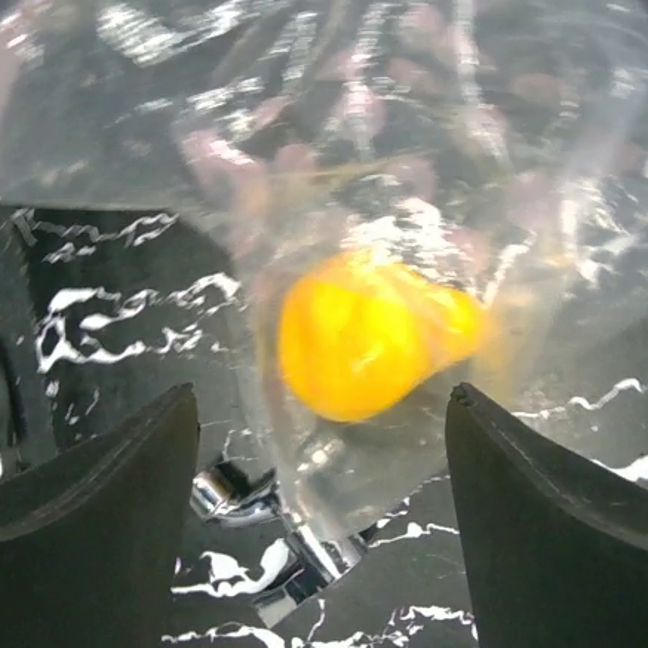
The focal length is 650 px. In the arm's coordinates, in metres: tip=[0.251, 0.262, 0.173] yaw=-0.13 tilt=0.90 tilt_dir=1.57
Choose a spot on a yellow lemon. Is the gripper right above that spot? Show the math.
Yellow lemon: pixel (377, 328)
Going straight down, the gripper lands at: (361, 367)
Error right in the picture ≈ 0.005 m
Error up in the picture ≈ 0.015 m
Picture right, in the arm's axes = (cos(yaw), sin(yaw)) = (cos(-0.13), sin(-0.13)) = (0.992, -0.130)
Picture up, in the arm's axes = (-sin(yaw), cos(yaw)) = (0.130, 0.992)
Move = error right × picture right + error up × picture up = 0.005 × (0.992, -0.130) + 0.015 × (0.130, 0.992) = (0.007, 0.014) m
Target = tip + move = (0.251, 0.262) + (0.007, 0.014) = (0.258, 0.276) m
Length of the move = √(0.007² + 0.014²) = 0.016 m
Lined up (within 0.02 m)? 0.016 < 0.02, so yes
